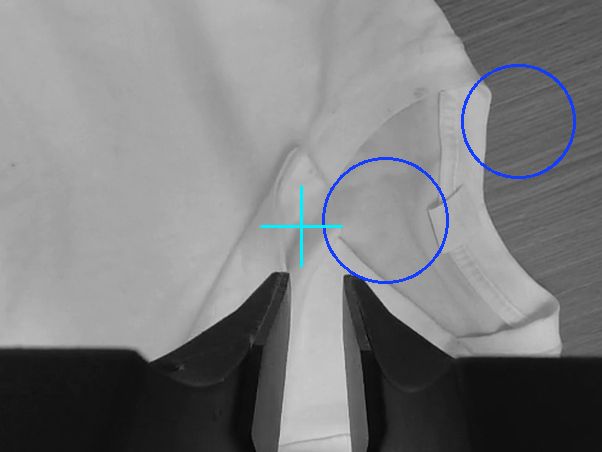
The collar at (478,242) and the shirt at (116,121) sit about 21 cm from each other.
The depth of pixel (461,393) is 4 cm.
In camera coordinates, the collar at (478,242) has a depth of 26 cm.
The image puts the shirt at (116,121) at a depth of 25 cm.
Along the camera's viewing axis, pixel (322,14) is 24 cm out.
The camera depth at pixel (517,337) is 27 cm.
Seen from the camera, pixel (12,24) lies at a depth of 24 cm.
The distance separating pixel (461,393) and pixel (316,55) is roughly 23 cm.
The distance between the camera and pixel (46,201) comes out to 26 cm.
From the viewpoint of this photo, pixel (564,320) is 28 cm away.
